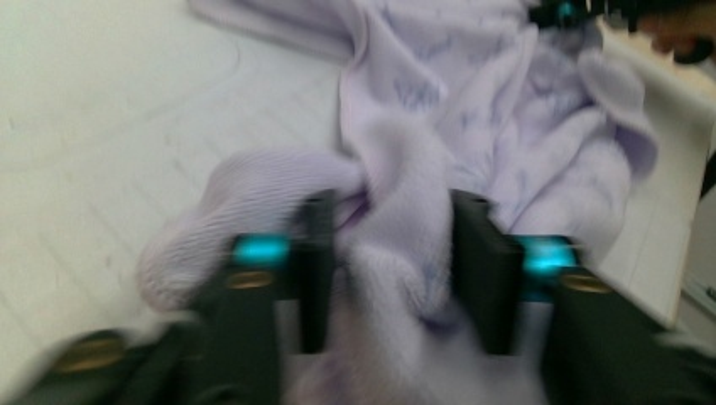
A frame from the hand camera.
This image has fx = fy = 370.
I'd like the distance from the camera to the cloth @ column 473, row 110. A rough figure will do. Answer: 19 cm
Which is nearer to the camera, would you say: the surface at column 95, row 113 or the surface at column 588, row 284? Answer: the surface at column 588, row 284
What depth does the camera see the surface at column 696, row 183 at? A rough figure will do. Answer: 28 cm
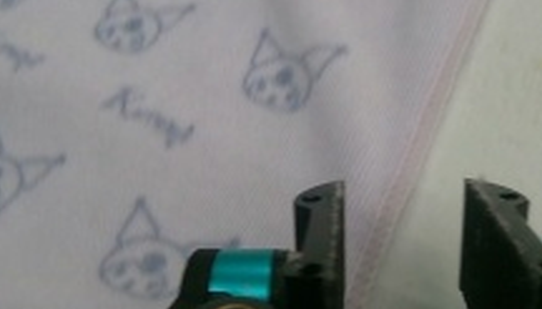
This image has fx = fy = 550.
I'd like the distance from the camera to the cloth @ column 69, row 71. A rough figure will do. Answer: 17 cm
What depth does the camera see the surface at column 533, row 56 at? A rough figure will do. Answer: 14 cm
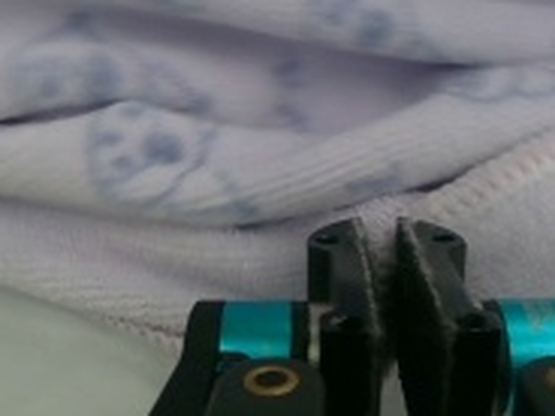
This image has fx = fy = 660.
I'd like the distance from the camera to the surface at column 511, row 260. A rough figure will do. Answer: 9 cm
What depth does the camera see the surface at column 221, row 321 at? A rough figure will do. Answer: 8 cm
